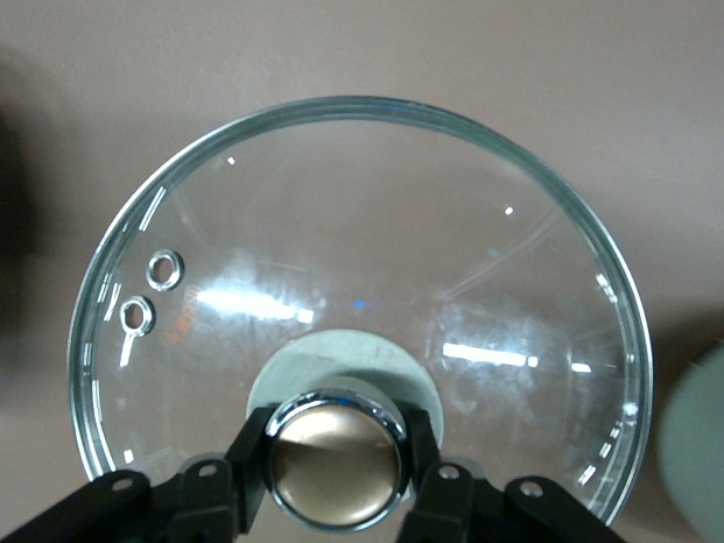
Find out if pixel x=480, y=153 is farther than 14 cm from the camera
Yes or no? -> yes
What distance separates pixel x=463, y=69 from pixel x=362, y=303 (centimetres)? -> 26 cm
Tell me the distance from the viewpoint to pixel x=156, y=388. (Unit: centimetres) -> 21 cm
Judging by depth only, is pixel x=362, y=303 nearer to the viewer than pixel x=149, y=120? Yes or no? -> yes
